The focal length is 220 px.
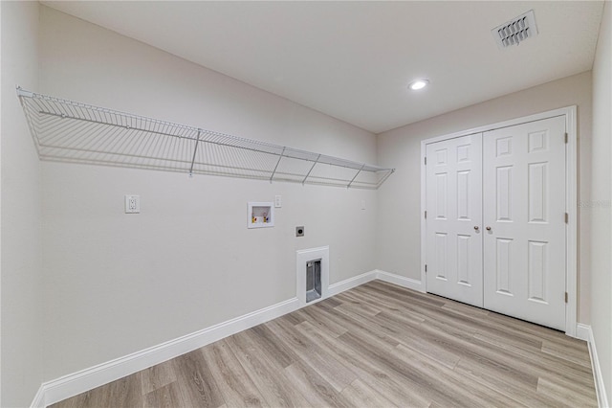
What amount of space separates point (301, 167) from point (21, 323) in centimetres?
232

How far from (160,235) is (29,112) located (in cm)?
98

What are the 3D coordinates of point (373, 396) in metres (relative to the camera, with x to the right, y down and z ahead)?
(0.43, 1.22, 1.42)

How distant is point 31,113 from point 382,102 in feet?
9.34

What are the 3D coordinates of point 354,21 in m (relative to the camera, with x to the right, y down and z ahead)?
(0.31, -1.19, 1.46)

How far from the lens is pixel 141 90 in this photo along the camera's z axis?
1666 mm

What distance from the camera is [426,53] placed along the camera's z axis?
1.76 meters

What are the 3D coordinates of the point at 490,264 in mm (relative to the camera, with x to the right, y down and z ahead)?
(2087, 688, 2539)

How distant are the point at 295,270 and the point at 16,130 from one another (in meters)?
2.27

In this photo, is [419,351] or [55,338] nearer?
[55,338]

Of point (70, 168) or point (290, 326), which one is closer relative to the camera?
point (70, 168)

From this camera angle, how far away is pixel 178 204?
1809 millimetres

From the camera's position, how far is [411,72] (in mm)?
2012

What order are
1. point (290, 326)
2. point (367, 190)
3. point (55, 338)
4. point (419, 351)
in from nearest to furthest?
point (55, 338), point (419, 351), point (290, 326), point (367, 190)

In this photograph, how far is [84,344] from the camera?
144 centimetres

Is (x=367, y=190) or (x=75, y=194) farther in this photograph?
(x=367, y=190)

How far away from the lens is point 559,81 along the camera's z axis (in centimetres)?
211

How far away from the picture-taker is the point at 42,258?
1329 millimetres

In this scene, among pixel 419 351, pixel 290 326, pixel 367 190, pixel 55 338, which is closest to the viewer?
pixel 55 338

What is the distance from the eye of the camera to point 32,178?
124 centimetres

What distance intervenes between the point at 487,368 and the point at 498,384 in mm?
153

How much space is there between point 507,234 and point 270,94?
296cm

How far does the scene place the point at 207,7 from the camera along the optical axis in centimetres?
137
